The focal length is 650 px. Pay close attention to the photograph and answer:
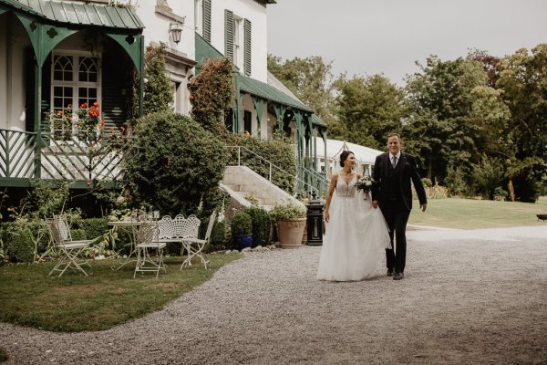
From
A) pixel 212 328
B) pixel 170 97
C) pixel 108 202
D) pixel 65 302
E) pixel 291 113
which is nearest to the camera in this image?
pixel 212 328

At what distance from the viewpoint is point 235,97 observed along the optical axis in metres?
20.9

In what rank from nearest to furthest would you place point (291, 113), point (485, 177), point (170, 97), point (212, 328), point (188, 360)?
point (188, 360) → point (212, 328) → point (170, 97) → point (291, 113) → point (485, 177)

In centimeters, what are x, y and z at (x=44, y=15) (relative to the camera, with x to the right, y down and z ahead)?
(-519, -376, 1459)

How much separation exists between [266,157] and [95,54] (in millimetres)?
6158

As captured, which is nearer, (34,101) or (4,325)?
(4,325)

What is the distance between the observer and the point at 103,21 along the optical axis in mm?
15820

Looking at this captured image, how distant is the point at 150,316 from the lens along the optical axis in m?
7.39

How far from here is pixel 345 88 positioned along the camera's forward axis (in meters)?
56.9

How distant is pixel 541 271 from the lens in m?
10.5

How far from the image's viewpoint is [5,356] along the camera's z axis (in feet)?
18.6

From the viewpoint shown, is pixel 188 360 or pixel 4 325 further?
pixel 4 325

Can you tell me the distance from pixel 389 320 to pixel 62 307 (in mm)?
3923

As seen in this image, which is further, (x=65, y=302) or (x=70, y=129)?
(x=70, y=129)

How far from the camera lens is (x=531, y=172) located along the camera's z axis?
41719mm

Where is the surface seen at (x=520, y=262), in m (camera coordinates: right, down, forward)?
(4.58, 1.48, 11.99)

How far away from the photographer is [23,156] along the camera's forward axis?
1484 centimetres

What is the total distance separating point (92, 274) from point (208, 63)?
1060 centimetres

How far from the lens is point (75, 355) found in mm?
5691

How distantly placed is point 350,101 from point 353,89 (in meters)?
1.19

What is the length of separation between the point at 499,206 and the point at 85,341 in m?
30.3

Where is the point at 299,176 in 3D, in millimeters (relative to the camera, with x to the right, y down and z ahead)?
(997, -227, 24766)

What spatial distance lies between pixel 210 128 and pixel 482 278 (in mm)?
11766
